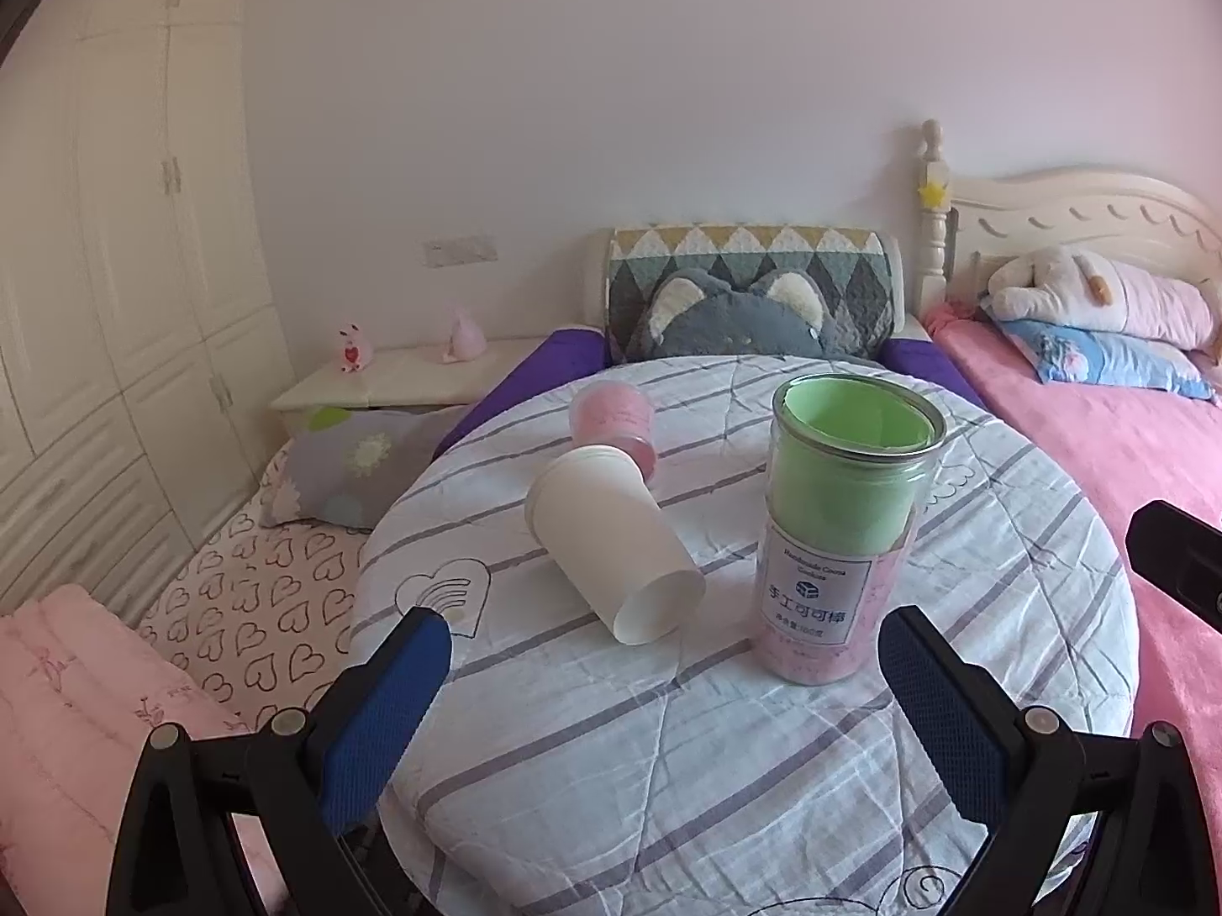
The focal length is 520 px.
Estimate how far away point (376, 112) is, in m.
1.160
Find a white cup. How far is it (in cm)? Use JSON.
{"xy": [613, 551], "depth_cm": 24.1}
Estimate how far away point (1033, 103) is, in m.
0.844
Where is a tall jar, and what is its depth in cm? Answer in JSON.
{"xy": [840, 530], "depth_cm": 17.8}
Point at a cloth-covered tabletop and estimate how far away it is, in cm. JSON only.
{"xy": [756, 790], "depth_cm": 17.8}
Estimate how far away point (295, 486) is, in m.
1.054
